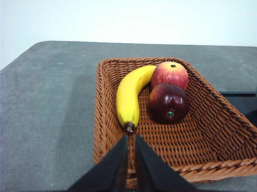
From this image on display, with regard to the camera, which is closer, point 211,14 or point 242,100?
point 242,100

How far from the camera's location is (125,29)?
685 millimetres

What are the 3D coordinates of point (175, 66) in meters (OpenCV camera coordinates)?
(0.081, -0.056, 0.338)

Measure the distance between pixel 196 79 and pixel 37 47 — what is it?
0.536m

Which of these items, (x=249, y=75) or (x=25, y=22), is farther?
(x=25, y=22)

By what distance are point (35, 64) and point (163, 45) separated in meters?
0.452

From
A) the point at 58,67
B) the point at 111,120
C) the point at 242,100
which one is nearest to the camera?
the point at 111,120

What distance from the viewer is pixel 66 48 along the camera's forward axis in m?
0.624

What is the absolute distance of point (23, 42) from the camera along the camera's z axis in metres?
0.670

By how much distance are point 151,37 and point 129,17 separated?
4.51 inches

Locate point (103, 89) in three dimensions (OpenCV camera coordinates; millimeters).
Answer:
(-43, -11, 281)

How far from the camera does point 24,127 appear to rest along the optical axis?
295mm

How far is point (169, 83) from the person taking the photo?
1.041 feet

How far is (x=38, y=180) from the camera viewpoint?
22.1 cm

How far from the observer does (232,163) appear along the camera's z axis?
0.578ft

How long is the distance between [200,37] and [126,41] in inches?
11.50

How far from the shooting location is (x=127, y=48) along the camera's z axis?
0.654 m
